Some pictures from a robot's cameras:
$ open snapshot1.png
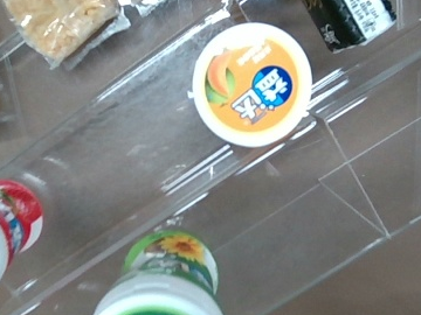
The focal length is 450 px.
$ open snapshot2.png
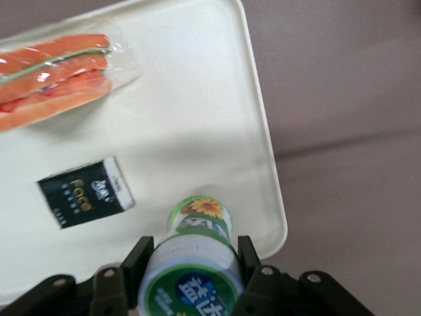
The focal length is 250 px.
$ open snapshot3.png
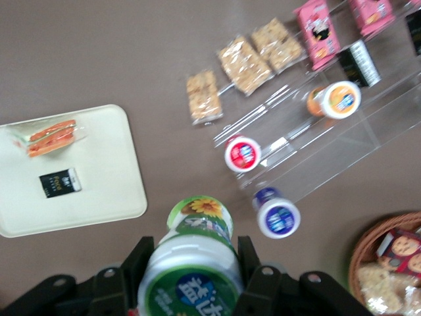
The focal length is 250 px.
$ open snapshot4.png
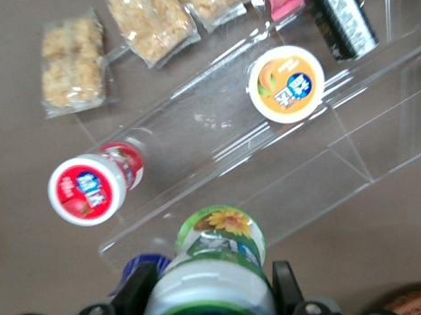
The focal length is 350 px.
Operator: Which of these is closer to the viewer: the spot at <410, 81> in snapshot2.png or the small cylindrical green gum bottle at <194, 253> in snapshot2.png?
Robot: The small cylindrical green gum bottle at <194, 253> in snapshot2.png
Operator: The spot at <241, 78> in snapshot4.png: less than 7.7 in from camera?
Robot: No
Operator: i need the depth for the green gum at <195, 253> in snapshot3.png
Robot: ~4.7 in
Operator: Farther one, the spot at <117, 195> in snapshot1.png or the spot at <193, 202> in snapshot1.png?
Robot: The spot at <117, 195> in snapshot1.png
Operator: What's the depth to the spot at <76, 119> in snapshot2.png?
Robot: ~9.9 in
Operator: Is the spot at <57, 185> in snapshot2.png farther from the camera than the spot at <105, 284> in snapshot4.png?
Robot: No
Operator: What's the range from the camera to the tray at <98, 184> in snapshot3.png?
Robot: ~23.5 in
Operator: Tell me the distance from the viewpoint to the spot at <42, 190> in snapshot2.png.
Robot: ~9.5 in
